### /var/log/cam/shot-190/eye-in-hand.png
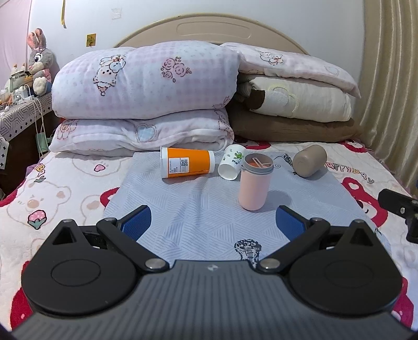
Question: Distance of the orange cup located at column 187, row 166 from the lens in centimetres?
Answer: 48.4 centimeters.

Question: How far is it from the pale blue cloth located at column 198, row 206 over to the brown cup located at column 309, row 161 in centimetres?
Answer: 32.7 centimeters.

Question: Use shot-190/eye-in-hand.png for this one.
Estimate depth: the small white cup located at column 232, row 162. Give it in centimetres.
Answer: 49.4 centimeters.

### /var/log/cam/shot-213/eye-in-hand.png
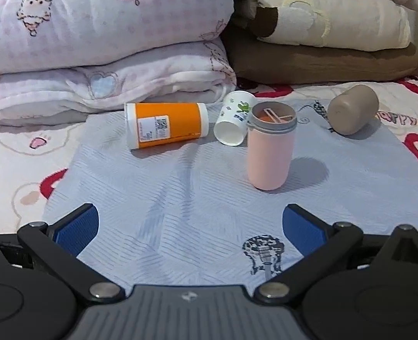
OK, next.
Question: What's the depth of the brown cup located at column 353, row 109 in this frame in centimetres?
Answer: 47.0 centimeters.

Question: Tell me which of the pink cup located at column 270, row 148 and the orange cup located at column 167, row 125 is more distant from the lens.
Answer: The orange cup.

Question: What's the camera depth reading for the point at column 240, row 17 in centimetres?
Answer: 67.6 centimeters.

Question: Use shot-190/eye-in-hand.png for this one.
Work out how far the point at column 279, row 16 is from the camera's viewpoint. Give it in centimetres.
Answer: 89.0 centimeters.

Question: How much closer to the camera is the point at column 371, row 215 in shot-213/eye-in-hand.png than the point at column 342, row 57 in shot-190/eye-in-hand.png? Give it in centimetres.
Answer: 64.0 centimeters.

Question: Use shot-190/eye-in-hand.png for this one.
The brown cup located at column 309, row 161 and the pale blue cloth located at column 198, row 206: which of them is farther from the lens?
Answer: The brown cup.

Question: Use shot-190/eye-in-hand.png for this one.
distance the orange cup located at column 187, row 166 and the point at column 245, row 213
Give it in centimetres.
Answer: 18.3 centimeters.

